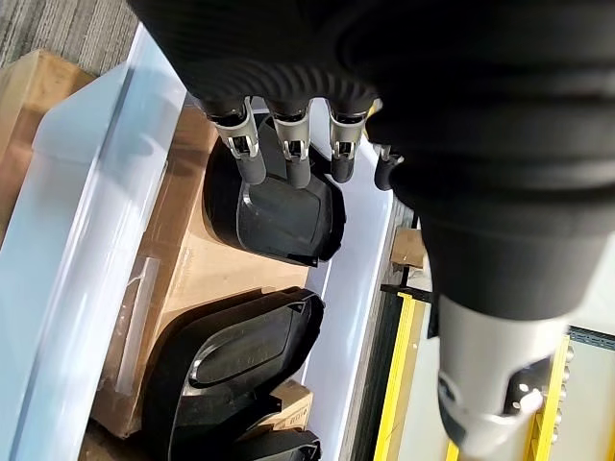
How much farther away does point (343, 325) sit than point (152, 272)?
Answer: 8.9 inches
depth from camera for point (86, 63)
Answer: 18.9 inches
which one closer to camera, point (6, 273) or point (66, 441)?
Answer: Point (66, 441)
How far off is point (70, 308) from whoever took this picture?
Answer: 5.0 inches
